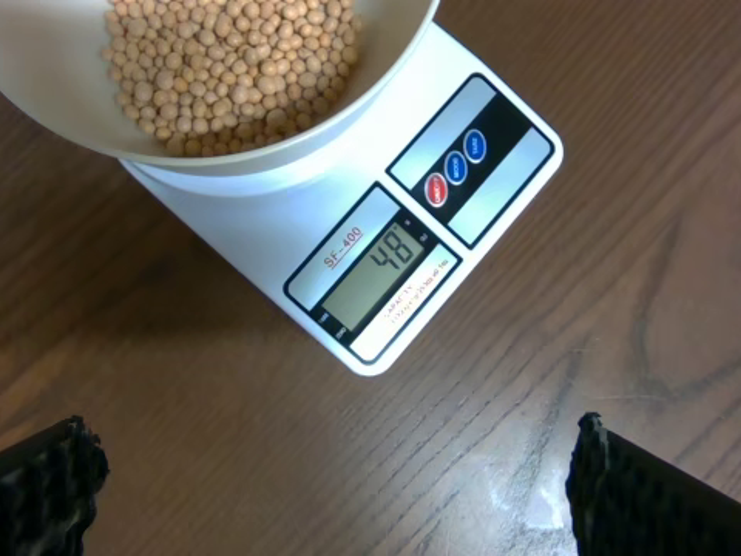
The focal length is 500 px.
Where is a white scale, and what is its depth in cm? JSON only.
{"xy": [358, 246], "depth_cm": 23.7}
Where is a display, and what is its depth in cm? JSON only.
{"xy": [392, 255], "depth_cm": 23.8}
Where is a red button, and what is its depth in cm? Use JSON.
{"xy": [437, 190], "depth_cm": 24.2}
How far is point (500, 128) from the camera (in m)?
0.25
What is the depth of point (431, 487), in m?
0.24
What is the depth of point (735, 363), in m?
0.25
